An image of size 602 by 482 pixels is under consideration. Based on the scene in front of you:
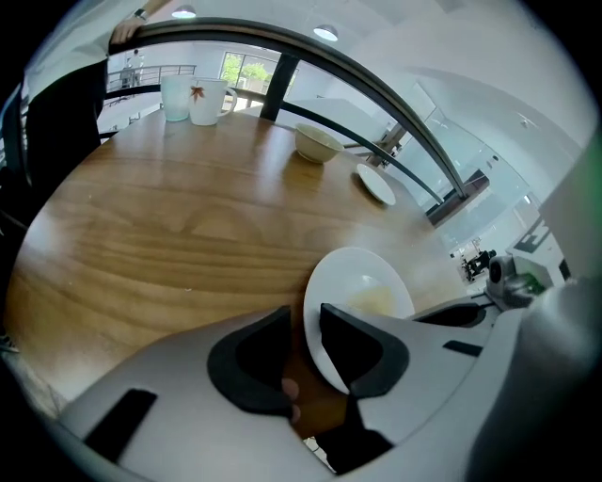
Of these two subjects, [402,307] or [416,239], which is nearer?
[402,307]

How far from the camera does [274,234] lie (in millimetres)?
144

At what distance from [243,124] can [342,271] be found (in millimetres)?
377

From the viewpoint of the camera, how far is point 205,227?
0.384 feet

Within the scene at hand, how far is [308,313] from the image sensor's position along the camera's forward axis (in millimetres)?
113

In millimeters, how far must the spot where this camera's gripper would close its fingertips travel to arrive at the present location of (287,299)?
22

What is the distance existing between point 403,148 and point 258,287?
4562 millimetres

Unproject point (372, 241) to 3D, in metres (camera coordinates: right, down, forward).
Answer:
(0.109, 0.002, 0.210)

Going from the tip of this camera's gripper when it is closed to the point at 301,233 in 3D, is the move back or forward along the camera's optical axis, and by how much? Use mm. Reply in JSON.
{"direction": "forward", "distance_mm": 49}

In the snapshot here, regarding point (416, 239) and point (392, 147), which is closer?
point (416, 239)

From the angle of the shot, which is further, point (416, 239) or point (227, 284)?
point (416, 239)

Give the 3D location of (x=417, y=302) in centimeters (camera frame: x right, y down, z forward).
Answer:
(18.0, 9.9, 18.0)

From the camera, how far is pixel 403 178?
294.7cm

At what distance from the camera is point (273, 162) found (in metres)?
0.219

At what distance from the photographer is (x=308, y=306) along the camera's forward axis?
119 millimetres

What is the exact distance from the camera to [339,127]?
45.0 centimetres

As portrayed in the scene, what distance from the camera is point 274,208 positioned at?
16.3cm

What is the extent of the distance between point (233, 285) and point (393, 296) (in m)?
0.164

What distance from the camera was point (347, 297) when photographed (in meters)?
0.125

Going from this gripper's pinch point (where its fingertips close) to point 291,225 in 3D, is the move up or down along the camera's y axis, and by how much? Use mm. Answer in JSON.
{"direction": "up", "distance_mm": 70}

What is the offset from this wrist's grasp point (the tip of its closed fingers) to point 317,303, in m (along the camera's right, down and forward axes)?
(0.005, 0.005, 0.014)

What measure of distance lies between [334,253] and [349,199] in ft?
0.486

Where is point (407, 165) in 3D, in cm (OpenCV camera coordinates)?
(264.5, -191.4, 290.3)

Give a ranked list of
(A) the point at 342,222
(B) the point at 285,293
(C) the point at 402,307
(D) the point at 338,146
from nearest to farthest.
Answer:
(B) the point at 285,293 < (C) the point at 402,307 < (A) the point at 342,222 < (D) the point at 338,146

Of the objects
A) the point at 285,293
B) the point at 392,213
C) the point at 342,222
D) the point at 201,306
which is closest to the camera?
the point at 201,306

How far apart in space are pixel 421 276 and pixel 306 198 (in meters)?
0.261

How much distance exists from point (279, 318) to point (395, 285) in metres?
0.143
